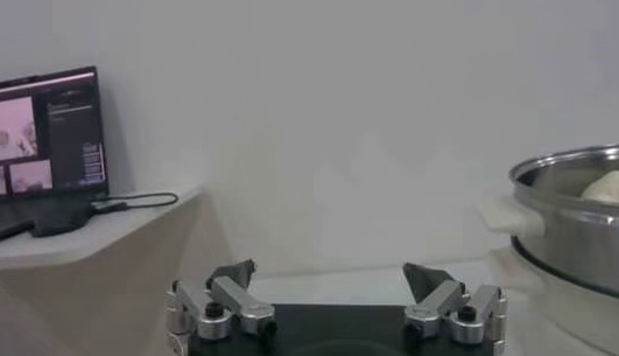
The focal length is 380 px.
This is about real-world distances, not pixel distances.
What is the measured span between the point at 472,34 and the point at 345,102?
0.804ft

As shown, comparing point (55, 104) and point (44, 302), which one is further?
point (44, 302)

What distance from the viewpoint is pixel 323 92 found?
2.320ft

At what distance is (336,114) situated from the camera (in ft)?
2.329

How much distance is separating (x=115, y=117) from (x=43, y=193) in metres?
0.208

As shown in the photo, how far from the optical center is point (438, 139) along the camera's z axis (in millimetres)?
686

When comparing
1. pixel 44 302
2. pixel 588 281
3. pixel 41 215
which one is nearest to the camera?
pixel 588 281

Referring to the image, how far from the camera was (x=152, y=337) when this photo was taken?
870 mm

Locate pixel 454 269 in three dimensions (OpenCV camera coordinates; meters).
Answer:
(0.259, 0.162, 0.681)

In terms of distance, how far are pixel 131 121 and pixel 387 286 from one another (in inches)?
23.44

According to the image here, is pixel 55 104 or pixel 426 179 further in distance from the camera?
pixel 55 104

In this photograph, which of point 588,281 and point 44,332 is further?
point 44,332

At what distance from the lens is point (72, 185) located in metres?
0.762

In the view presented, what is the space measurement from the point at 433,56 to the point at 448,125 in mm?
123

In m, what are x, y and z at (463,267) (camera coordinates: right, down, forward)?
(0.274, 0.159, 0.678)

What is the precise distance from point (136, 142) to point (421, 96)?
1.867ft

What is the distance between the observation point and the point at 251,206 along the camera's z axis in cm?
76.9

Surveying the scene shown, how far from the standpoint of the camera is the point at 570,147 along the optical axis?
65.1 cm

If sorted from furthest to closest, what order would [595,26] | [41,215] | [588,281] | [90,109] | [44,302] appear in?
[44,302] → [90,109] → [595,26] → [41,215] → [588,281]

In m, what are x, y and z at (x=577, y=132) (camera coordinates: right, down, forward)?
(0.459, -0.078, 0.643)

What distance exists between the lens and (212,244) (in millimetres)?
799

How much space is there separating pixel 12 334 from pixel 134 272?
0.395 metres

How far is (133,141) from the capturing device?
0.790 m
